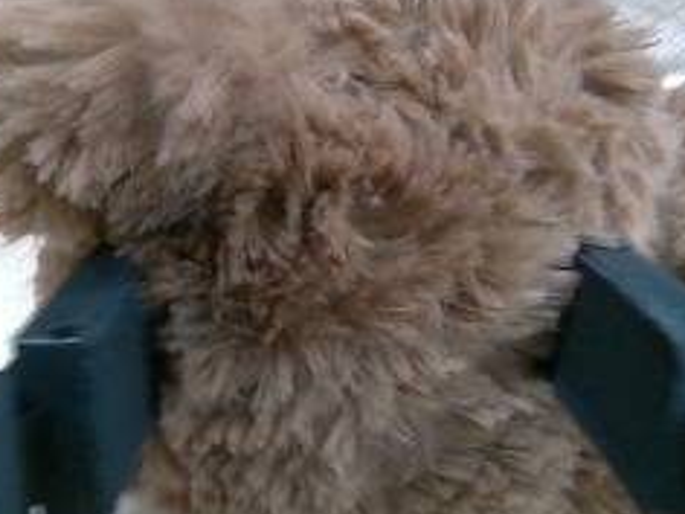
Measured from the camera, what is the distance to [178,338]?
3.42 inches

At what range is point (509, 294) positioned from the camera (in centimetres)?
9.0

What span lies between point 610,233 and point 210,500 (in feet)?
0.235

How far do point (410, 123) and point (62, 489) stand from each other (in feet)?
0.208

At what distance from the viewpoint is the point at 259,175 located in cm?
8.2

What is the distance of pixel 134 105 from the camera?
0.081 metres

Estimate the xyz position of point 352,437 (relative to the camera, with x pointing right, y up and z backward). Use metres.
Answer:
(0.001, -0.025, -0.090)

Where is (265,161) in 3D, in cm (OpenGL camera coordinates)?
(-1.0, 1.3, -8.1)

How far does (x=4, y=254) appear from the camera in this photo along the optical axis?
185 mm

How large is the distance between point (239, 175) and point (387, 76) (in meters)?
0.024

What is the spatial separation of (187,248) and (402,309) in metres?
0.031

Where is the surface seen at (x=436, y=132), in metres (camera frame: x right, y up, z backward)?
(0.013, 0.017, -0.086)

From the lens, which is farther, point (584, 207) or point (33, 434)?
point (584, 207)

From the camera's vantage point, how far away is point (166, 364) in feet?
0.292

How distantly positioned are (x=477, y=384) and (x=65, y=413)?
0.057m

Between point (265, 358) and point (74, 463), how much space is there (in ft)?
0.090

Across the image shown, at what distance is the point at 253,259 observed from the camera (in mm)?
83

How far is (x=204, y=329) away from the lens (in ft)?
0.283

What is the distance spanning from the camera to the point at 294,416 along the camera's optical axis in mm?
88

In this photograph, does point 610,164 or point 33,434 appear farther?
point 610,164

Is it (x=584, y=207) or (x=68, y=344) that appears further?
(x=584, y=207)
